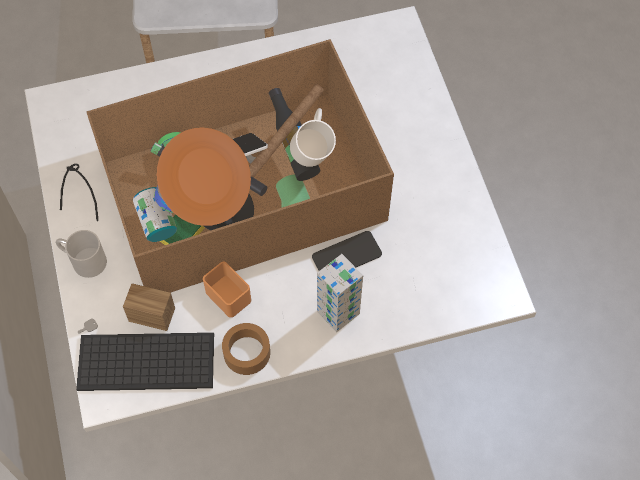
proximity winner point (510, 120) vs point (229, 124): point (229, 124)
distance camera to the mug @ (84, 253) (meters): 2.50
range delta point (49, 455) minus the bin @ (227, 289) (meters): 0.37
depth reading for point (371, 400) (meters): 3.12
